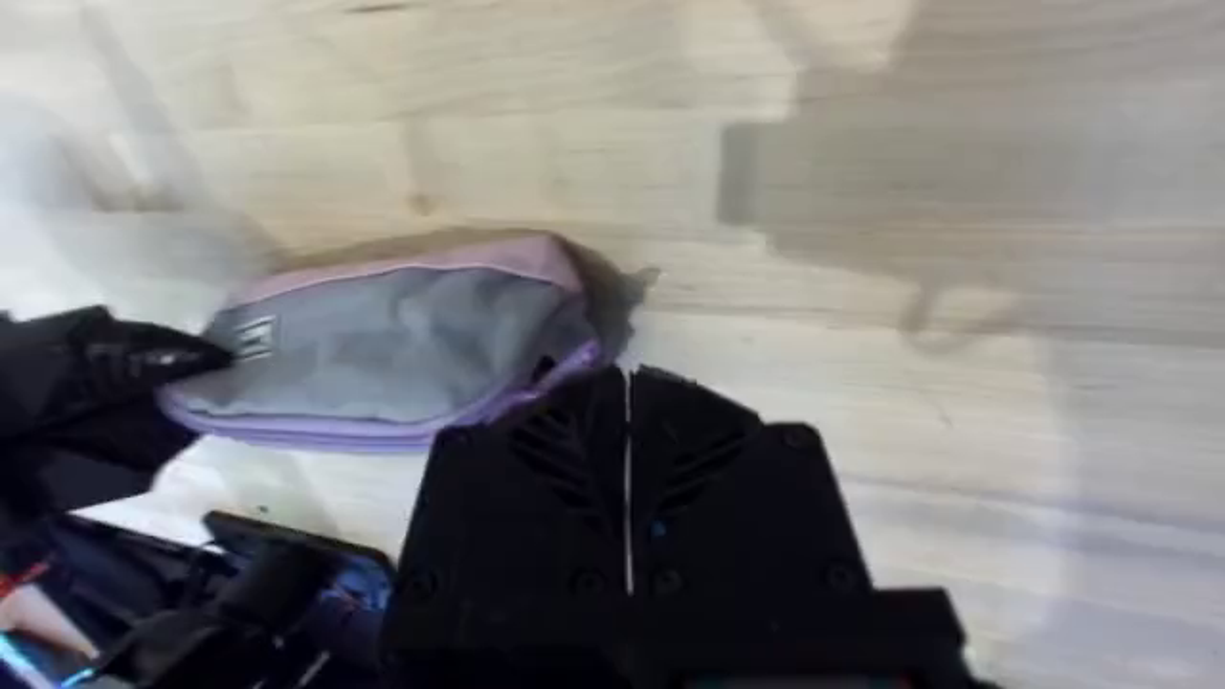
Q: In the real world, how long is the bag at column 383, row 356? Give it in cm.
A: 22.3
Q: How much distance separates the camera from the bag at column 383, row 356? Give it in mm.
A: 275
